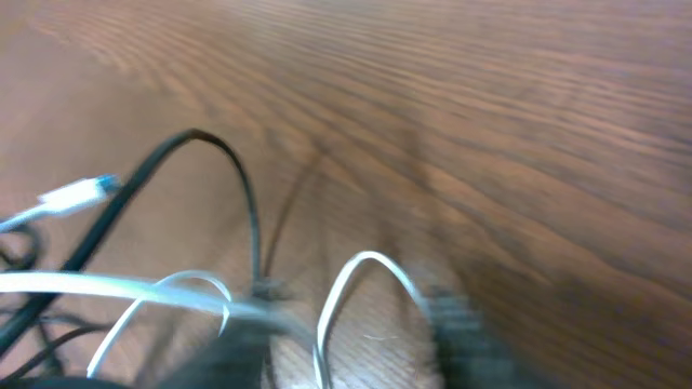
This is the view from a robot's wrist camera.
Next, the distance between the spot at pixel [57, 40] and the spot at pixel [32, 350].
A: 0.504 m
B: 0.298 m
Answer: A: 0.504 m
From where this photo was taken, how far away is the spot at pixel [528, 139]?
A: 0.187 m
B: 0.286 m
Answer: A: 0.187 m
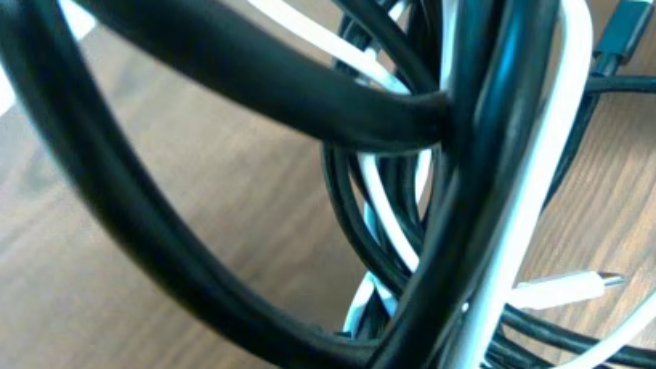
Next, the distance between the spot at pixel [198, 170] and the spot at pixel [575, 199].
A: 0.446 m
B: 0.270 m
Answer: B: 0.270 m
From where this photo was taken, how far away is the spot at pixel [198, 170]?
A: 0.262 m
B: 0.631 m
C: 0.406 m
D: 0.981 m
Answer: C: 0.406 m
